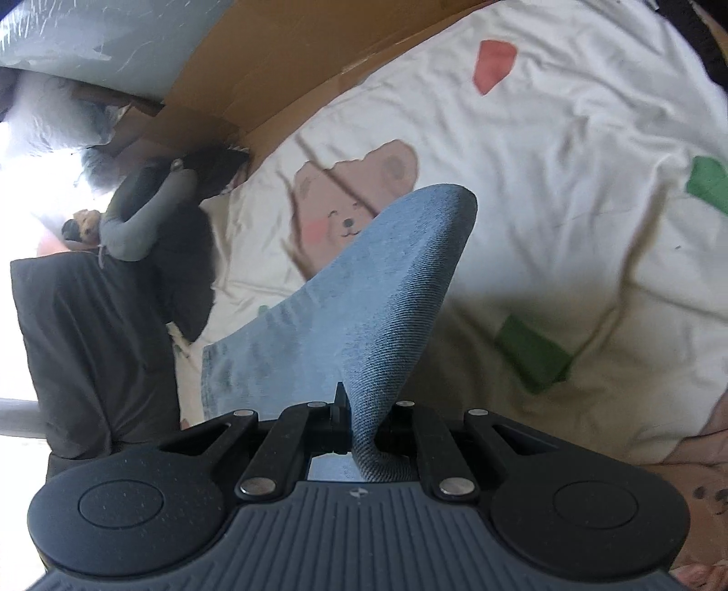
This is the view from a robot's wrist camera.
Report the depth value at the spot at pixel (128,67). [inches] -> about 15.6 inches
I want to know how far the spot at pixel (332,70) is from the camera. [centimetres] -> about 45.1 centimetres
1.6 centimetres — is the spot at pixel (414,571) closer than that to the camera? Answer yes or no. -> no
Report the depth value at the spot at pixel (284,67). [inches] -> about 17.6 inches
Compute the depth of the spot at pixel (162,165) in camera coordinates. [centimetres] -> about 66.7 centimetres
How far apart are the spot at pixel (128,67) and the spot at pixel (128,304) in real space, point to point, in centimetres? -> about 50.8 centimetres
